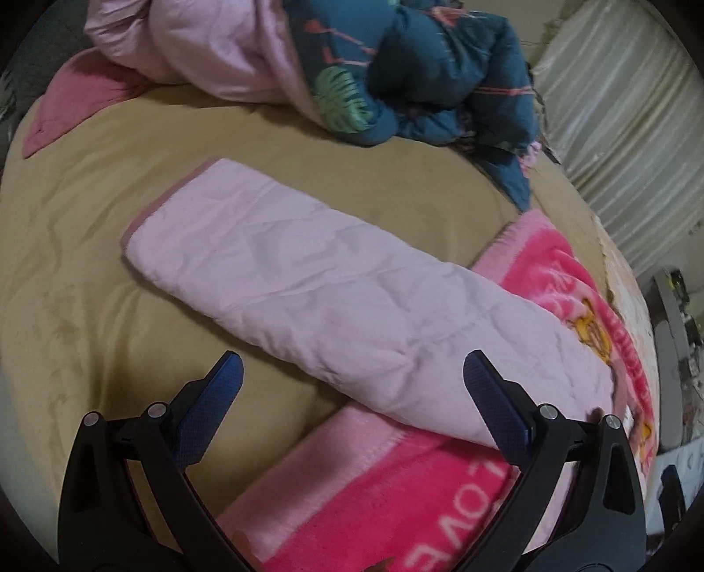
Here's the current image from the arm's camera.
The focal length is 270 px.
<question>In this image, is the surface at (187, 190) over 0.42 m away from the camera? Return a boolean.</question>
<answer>false</answer>
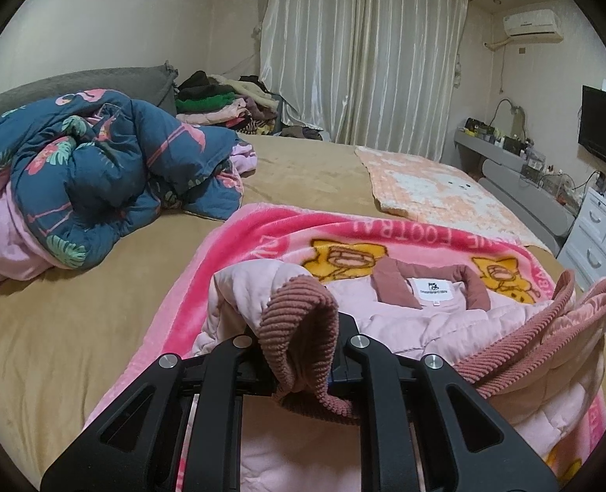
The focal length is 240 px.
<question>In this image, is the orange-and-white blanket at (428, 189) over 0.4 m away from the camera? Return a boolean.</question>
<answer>true</answer>
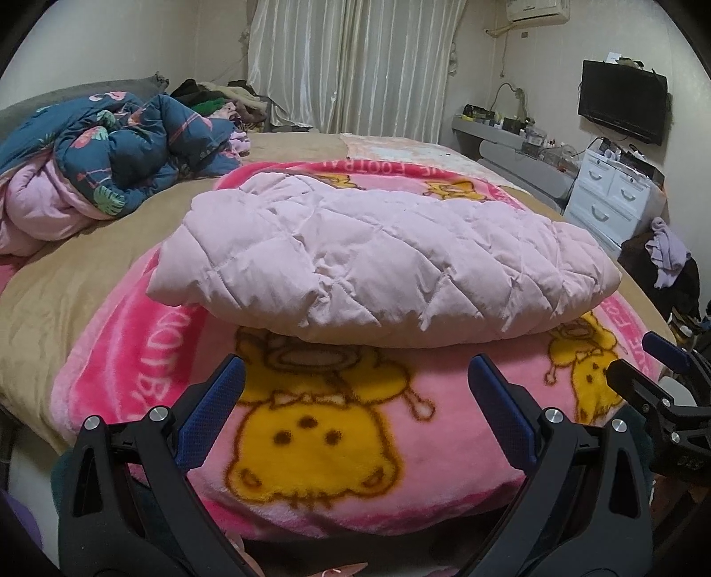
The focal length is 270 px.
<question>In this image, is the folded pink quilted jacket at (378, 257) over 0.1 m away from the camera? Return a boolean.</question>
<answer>true</answer>
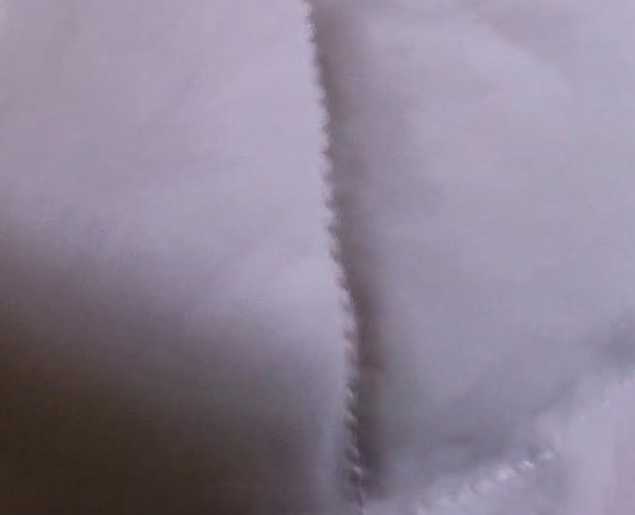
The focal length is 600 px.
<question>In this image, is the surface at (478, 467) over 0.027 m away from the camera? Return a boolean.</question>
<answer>true</answer>
